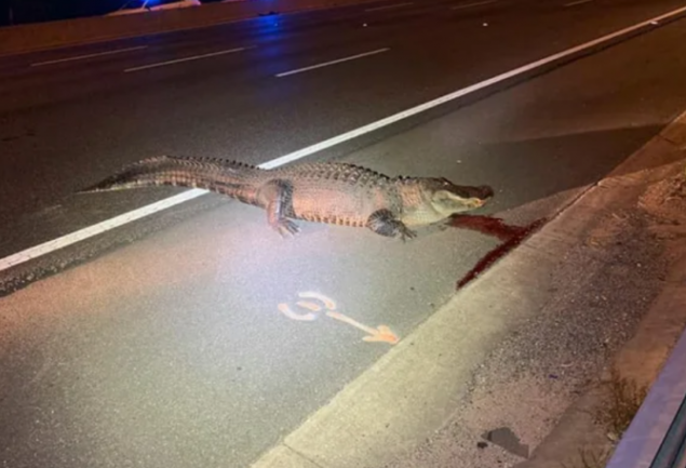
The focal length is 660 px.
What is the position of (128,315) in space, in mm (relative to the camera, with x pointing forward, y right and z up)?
(4472, -1441, -543)

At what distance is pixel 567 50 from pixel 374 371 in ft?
36.5

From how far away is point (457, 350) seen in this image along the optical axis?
3.96 m

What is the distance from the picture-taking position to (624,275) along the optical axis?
4.63 m

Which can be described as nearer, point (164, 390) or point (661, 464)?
point (661, 464)

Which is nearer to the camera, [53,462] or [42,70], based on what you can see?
[53,462]

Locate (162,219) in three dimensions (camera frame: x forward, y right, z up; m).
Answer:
(5.93, -1.61, 0.13)

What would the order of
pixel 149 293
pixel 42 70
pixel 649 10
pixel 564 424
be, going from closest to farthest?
1. pixel 564 424
2. pixel 149 293
3. pixel 42 70
4. pixel 649 10

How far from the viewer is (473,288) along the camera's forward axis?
4.60m

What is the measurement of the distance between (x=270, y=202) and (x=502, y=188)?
2.27m

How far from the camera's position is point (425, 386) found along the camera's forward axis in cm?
367

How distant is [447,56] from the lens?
1285cm

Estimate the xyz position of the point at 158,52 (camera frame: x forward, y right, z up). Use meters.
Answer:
(15.77, -4.40, 4.33)

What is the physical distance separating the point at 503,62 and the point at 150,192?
26.0 ft

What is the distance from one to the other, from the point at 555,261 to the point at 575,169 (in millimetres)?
2281

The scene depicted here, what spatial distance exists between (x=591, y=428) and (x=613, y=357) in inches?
28.6

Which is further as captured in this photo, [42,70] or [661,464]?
[42,70]

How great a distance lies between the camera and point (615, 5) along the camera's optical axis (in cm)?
1940

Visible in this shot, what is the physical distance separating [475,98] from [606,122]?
200cm

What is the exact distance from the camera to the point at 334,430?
11.0ft

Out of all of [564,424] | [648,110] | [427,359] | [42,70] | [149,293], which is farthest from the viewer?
[42,70]

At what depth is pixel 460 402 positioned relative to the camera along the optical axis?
11.6 feet

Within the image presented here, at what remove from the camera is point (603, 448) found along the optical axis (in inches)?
118
